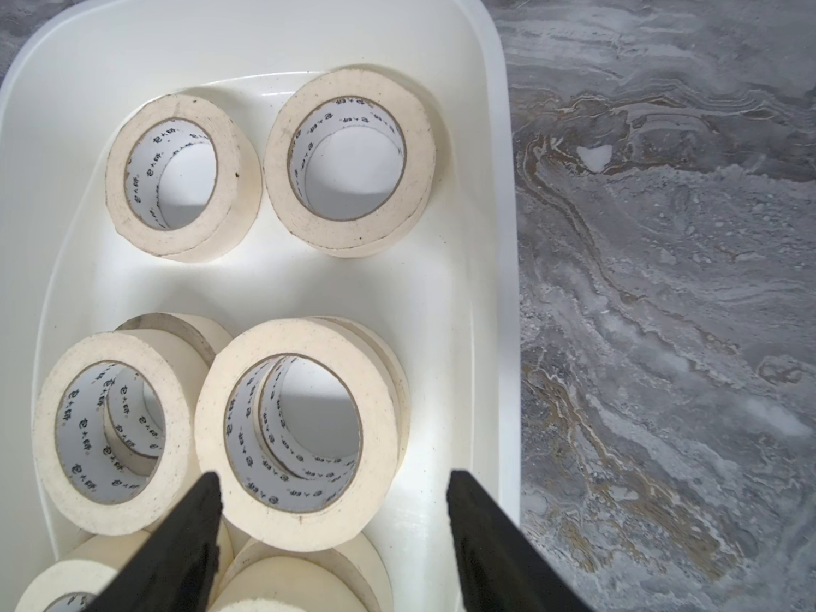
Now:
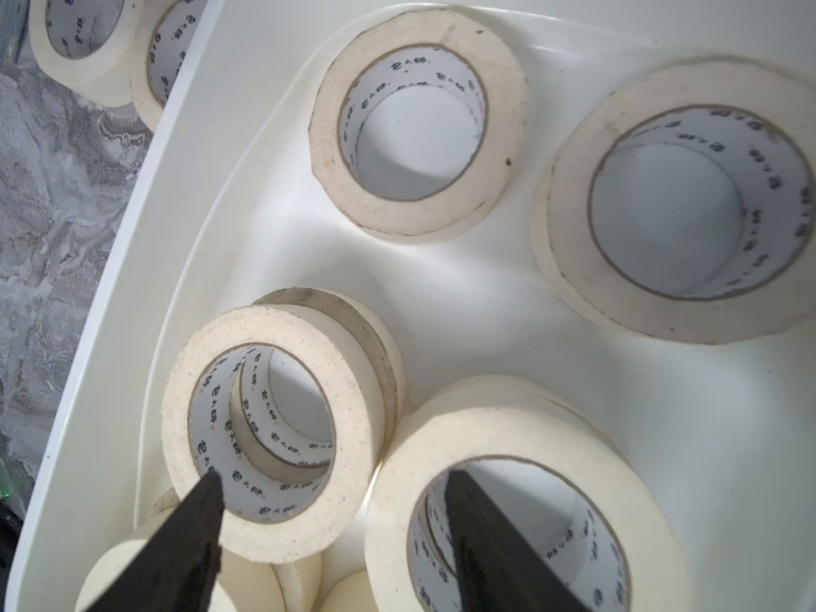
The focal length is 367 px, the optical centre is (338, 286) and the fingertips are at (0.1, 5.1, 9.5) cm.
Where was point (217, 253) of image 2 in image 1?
[69, 321]
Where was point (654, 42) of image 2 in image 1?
[308, 71]
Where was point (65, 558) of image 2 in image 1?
out of view
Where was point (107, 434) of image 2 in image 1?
[4, 504]
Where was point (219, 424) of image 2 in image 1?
[96, 450]
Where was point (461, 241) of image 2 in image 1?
[247, 241]
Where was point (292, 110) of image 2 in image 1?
[97, 195]
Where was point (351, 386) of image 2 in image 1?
[161, 363]
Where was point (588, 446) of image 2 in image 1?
[305, 328]
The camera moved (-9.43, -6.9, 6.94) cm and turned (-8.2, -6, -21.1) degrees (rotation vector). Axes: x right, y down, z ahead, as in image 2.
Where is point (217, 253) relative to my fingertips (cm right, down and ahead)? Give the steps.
Same point in image 1: (69, 321)
Lens distortion: small
Without the rotation = (69, 321) rotated by (8.2, 6, 21.1) degrees = (134, 182)
Parallax in x = 134 − 217 = -83 px
Pixels from centre = 134 − 338 = -204 px
Depth = (focal length × move right − pixels from centre × move ahead) / parallax = (367 × (-9.43) − (-204) × 6.94) / (-83) = (-3460.81 − (-1415.76)) / (-83) = -2045.05 / (-83) = 24.6 cm
Right of the camera = (x − centre x) × depth / focal length = (217 − 338) × 24.6 / 367 = -8.1 cm
Down from the camera = (y − centre y) × depth / focal length = (253 − 286) × 24.6 / 367 = -2.2 cm
Offset = (right, down, depth) − fingertips = (-8.1, -2.2, 24.6) − (0.1, 5.1, 9.5) = (-8.2, -7.3, 15.1) cm
Would closing now pinch that exact spot? no
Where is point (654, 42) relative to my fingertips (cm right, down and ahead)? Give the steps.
Same point in image 1: (308, 71)
Lens distortion: small
Without the rotation = (308, 71) rotated by (8.2, 6, 21.1) degrees = (443, 4)
Parallax in x = 443 − 654 = -211 px
Pixels from centre = 443 − 338 = 105 px
Depth = (focal length × move right − pixels from centre × move ahead) / parallax = (367 × (-9.43) − 105 × 6.94) / (-211) = (-3460.81 − 728.7) / (-211) = -4189.51 / (-211) = 19.9 cm
Right of the camera ≈ 17.2 cm
Down from the camera ≈ -12.3 cm
Offset = (right, down, depth) − fingertips = (17.2, -12.3, 19.9) − (0.1, 5.1, 9.5) = (17.1, -17.4, 10.4) cm
Would closing now pinch that exact spot? no
